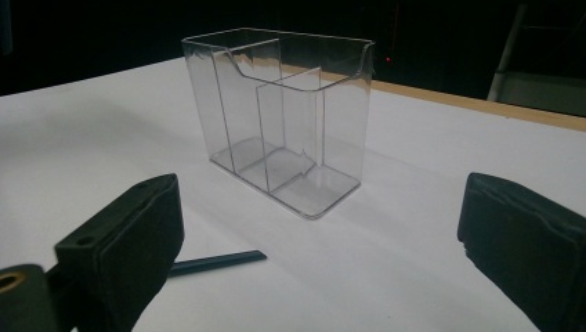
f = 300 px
Question: Could you estimate how much farther the point at (234, 22) is from the camera than the point at (78, 168)?
[A] 0.838 meters [B] 8.726 meters [C] 1.830 meters [D] 3.996 meters
Answer: A

Question: camera to the point at (238, 173) distance pls
[A] 0.240 meters [B] 0.135 meters
Answer: A

Question: the depth at the point at (105, 201)?
[A] 0.225 meters [B] 0.355 meters
Answer: A

Question: Is the point at (24, 145) farther from the camera than the point at (239, 252), or is it the other way around?
[A] the point at (24, 145) [B] the point at (239, 252)
Answer: A

Question: 0.45 meters — is the point at (260, 241) closer than that to the camera?
[A] Yes [B] No
Answer: A

